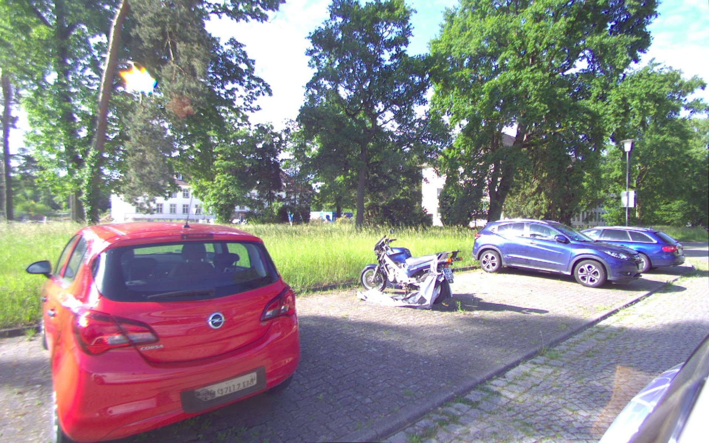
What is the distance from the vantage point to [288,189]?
1979 inches

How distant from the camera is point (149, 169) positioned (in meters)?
18.8

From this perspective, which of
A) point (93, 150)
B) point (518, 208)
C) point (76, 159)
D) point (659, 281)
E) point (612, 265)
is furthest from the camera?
point (518, 208)

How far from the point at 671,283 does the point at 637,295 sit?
9.65 ft

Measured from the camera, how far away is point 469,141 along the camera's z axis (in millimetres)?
34388

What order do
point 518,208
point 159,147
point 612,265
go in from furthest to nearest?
point 518,208 → point 159,147 → point 612,265

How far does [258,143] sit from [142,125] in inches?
1468

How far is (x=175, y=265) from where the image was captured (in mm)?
4660

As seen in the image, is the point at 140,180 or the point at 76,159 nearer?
the point at 140,180

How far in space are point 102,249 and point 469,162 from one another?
32671 millimetres

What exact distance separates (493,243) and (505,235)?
0.41 m

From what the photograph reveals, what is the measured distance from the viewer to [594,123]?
2820 centimetres

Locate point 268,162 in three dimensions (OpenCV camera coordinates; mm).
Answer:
(-11109, -7139, 50140)

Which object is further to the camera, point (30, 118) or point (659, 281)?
point (30, 118)

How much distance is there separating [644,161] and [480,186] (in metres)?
45.0

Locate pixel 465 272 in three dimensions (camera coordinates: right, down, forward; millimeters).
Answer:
(3366, 1544, 10711)

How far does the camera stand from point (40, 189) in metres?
22.0

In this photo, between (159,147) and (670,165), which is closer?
(159,147)

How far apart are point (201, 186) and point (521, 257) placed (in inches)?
1867

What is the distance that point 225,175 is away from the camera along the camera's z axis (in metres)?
46.9

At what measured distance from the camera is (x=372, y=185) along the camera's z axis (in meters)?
33.9

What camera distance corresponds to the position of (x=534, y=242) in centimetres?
1000

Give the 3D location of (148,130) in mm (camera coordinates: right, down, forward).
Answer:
(-9780, -4069, 17815)
